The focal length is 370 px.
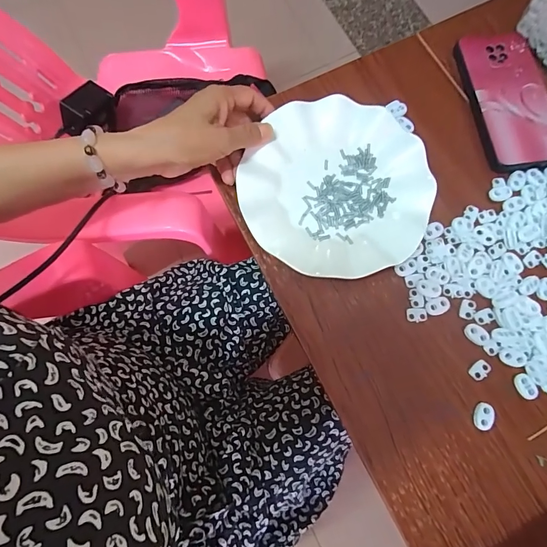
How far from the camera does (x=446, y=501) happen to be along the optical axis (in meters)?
0.313

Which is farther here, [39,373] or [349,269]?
[349,269]

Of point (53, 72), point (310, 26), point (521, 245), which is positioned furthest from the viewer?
point (310, 26)

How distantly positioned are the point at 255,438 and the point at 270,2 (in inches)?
46.16

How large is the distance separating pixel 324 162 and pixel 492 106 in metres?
0.192

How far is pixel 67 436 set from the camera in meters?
0.196

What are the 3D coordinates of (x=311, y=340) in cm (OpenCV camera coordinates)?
(3.6, 6.3, 34.4)

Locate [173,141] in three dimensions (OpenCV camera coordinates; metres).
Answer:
(-0.085, -0.112, 0.311)

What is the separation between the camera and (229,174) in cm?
35.9

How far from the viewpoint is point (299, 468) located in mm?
409

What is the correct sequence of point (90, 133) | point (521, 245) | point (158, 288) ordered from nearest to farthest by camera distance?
point (90, 133)
point (521, 245)
point (158, 288)

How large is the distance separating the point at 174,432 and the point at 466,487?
0.883 ft

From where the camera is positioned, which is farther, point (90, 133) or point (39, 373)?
point (90, 133)

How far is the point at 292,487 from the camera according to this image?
40.7 centimetres

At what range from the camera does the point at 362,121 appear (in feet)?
1.258

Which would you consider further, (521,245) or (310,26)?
(310,26)

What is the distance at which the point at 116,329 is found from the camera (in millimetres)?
447

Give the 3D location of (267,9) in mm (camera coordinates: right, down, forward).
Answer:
(-17, -769, 1072)

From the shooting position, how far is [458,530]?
1.007ft

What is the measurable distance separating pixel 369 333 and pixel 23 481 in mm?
273

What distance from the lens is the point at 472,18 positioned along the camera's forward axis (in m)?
0.434

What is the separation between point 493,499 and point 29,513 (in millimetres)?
342

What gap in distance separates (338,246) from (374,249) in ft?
0.111
